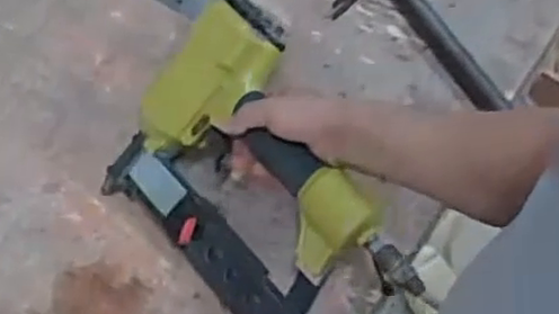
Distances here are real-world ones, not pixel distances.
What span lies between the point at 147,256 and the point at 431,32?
15.33 inches

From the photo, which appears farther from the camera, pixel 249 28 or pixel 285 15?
pixel 285 15

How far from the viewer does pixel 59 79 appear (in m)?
0.837

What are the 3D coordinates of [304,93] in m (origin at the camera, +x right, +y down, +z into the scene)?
(0.022, -0.054, 0.670)

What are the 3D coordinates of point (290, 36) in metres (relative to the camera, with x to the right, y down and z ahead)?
(0.012, -0.132, 0.853)

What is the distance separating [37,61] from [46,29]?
0.039 m

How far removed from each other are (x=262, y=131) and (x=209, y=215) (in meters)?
0.112

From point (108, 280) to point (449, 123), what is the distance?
369 millimetres

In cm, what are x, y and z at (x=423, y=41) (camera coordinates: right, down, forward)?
(15.6, -12.6, 84.8)

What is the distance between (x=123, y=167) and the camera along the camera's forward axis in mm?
774

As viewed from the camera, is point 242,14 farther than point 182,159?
No

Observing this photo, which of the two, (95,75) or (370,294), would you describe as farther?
(95,75)

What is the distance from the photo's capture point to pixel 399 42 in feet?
2.783

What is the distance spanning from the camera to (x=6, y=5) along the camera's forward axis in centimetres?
86.8

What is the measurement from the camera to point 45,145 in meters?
0.812

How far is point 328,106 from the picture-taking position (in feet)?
2.187

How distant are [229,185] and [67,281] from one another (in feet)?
0.622

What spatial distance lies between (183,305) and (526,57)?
1.463 ft

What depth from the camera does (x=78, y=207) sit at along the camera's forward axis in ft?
2.583

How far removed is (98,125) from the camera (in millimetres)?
814

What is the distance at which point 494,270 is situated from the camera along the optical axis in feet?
1.061
